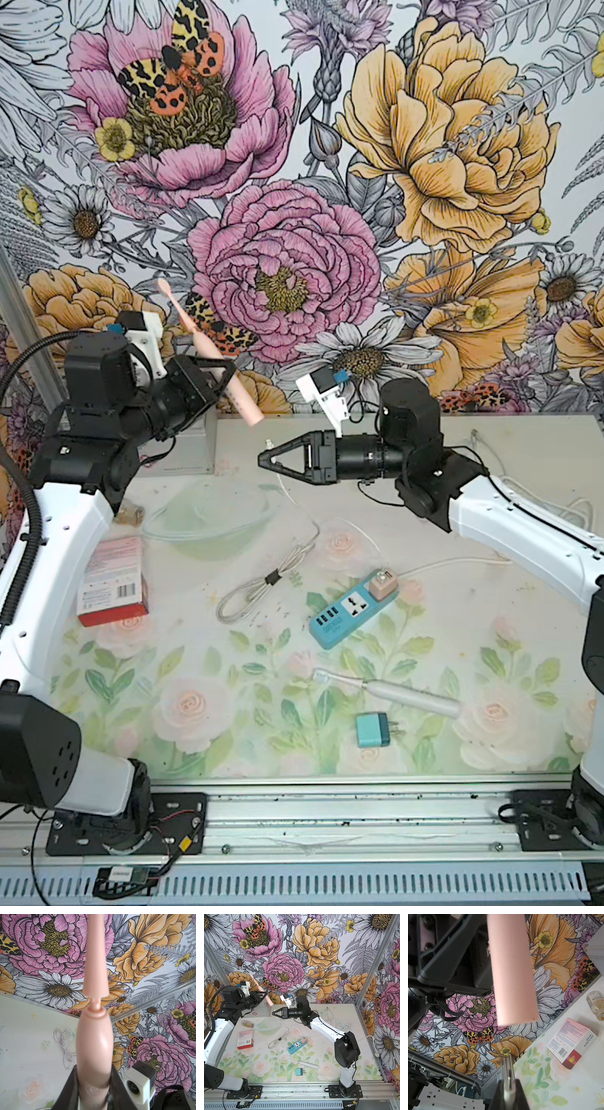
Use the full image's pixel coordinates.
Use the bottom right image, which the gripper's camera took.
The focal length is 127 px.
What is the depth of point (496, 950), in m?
0.07
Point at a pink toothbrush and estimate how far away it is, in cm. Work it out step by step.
Position in the image: (511, 962)
Opposite edges: (491, 960), (530, 957)
Size in pixels = √((530 - 491)² + (960 - 957)²) = 39 px
Real size ≈ 2.3 cm
Depth = focal length × real size / size in pixels = 127 × 2.3 / 39 = 7.5 cm
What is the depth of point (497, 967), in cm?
7.3
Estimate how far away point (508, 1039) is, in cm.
67.0
